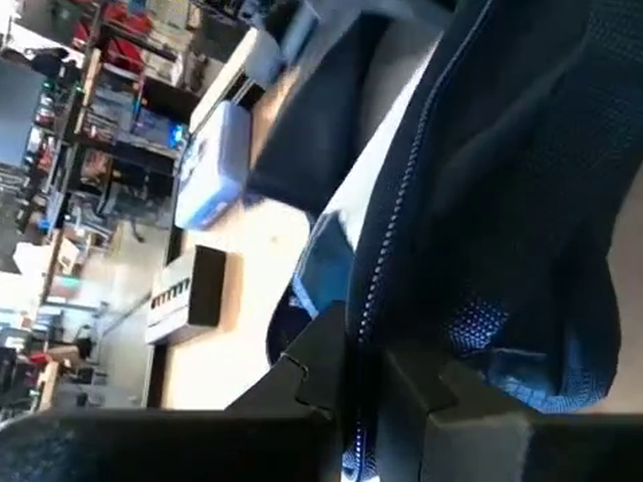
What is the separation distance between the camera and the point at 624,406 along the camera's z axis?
0.574ft

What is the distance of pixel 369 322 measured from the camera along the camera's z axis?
0.088 m

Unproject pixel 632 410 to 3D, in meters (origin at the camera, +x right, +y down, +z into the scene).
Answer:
(0.124, 0.067, 0.173)

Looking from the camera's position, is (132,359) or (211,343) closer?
(211,343)

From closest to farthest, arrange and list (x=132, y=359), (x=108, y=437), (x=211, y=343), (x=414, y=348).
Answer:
1. (x=108, y=437)
2. (x=414, y=348)
3. (x=211, y=343)
4. (x=132, y=359)

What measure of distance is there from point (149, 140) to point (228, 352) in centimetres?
326.9

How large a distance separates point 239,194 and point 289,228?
146 millimetres

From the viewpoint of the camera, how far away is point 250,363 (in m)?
0.433

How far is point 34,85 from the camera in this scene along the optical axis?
2.382 meters

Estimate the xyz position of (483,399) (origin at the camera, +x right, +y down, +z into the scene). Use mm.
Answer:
(23, 22, 61)

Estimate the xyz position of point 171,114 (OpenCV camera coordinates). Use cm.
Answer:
(-119.5, -100.2, 342.4)

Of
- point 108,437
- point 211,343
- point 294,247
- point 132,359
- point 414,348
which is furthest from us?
point 132,359

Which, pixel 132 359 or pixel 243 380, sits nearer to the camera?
pixel 243 380

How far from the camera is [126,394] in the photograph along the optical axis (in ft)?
11.661

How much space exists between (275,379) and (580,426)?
42 millimetres

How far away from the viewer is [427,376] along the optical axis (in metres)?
0.067

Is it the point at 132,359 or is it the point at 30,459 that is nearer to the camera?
the point at 30,459

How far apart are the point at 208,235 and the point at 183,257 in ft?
0.210

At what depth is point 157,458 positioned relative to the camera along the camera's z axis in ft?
0.111

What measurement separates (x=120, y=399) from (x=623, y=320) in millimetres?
4147

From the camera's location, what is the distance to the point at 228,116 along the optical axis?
564 mm

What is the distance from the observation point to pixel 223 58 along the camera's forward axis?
9.801ft

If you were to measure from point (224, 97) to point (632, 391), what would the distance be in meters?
0.606
